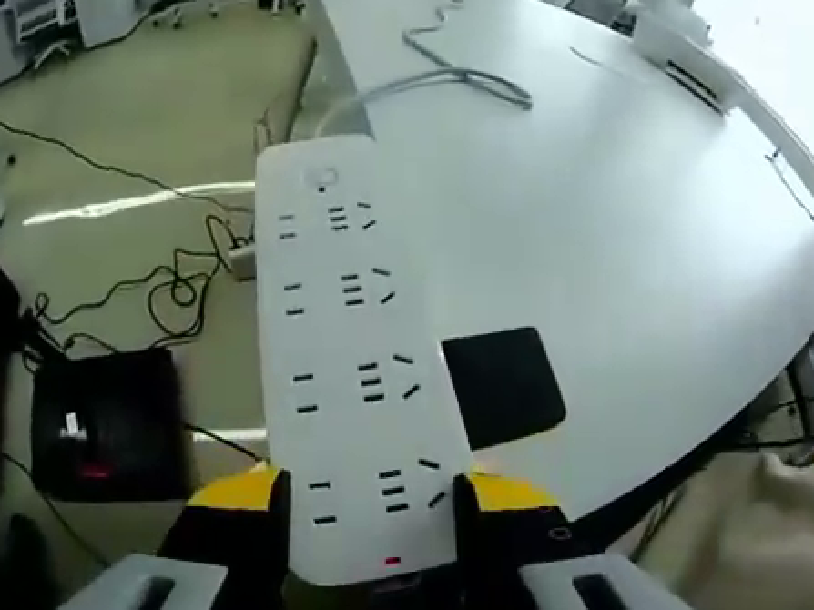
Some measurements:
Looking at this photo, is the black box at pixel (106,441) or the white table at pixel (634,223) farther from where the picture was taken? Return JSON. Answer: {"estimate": "black box"}
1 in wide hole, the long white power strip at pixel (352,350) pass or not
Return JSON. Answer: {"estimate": false}
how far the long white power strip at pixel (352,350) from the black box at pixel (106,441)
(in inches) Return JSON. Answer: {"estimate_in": 34.0}
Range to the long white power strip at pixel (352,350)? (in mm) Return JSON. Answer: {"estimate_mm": 150}
